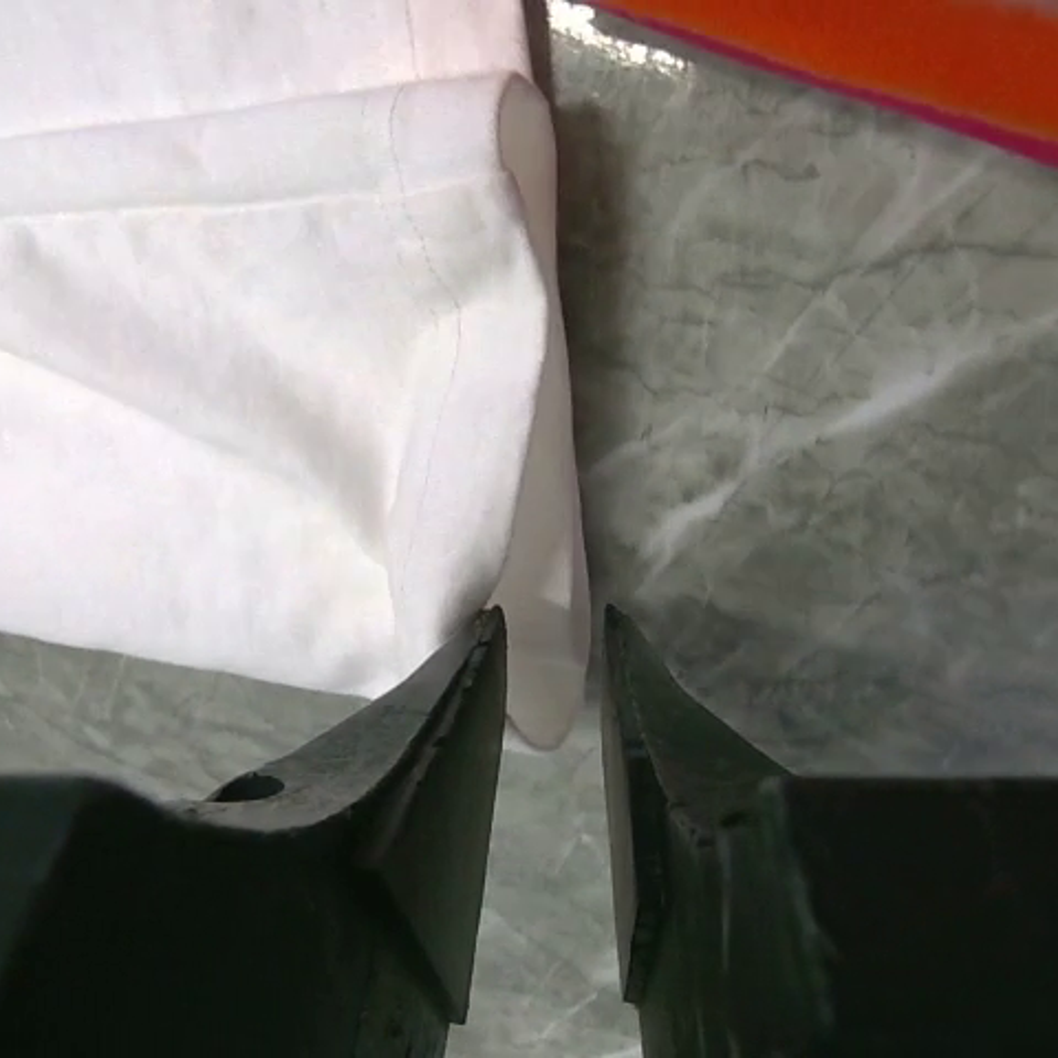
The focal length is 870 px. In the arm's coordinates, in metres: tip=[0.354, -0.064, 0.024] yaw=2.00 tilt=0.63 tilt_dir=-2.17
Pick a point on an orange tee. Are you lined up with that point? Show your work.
Orange tee: at (918, 56)
Going straight down, the gripper lands at: (562, 620)
Error right in the picture ~ 0.049 m
Error up in the picture ~ 0.086 m
Picture right, in the arm's axes = (cos(yaw), sin(yaw)) = (cos(2.00), sin(2.00)) = (-0.416, 0.909)
Picture up, in the arm's axes = (-sin(yaw), cos(yaw)) = (-0.909, -0.416)
Move = error right * picture right + error up * picture up = 0.049 * (-0.416, 0.909) + 0.086 * (-0.909, -0.416) = (-0.099, 0.009) m
Target = tip + move = (0.354, -0.064) + (-0.099, 0.009) = (0.255, -0.055) m
Distance to move = sqrt((-0.099)**2 + 0.009**2) = 0.099 m
Lined up (within 0.02 m)? 0.099 >= 0.02, so no
